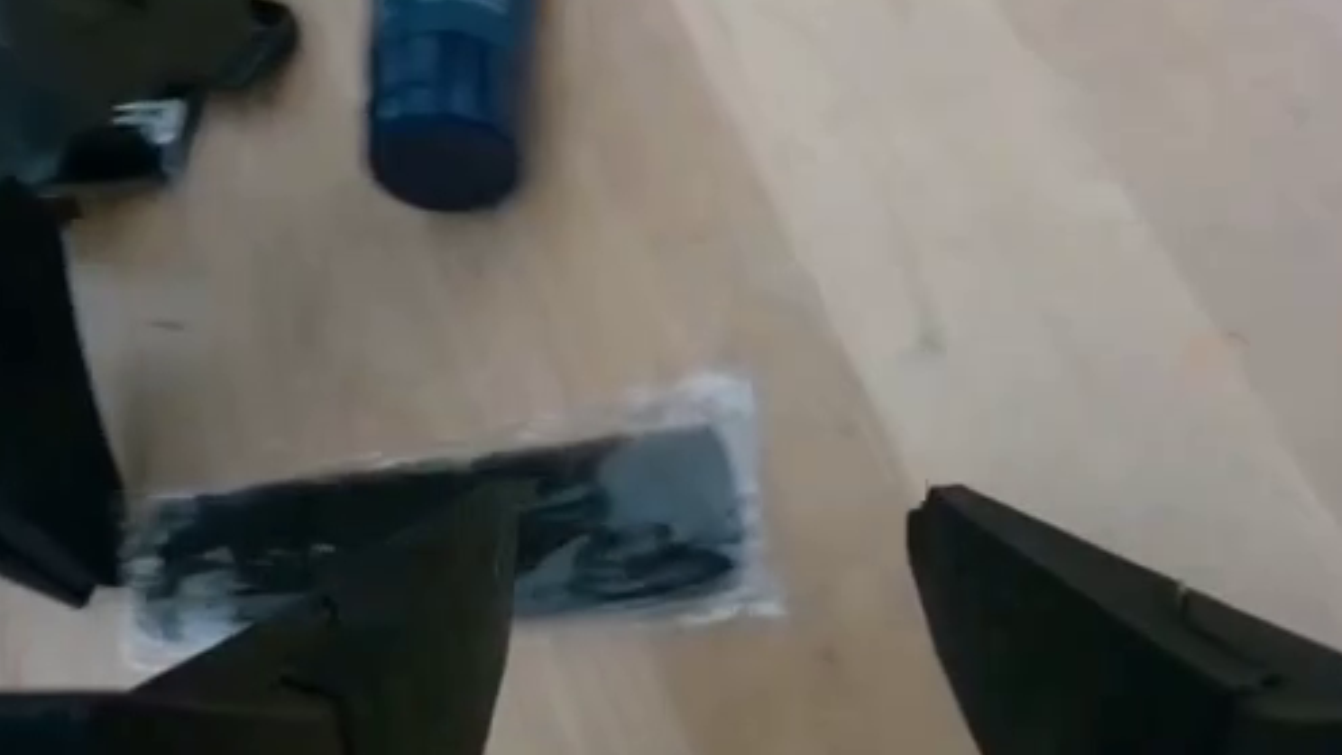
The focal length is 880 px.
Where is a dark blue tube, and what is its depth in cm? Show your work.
Location: (455, 36)
Edges: (369, 36), (531, 44)
Span in the image = sqrt((531 - 369)^2 + (44 - 36)^2) = 162 px
True span: about 3.0 cm
Distance from the camera = focal length * true span / span in the image = 880 * 3.0 / 162 = 16.3 cm
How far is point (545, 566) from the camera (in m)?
0.156
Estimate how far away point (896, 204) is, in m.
0.151
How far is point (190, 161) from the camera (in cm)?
22.0
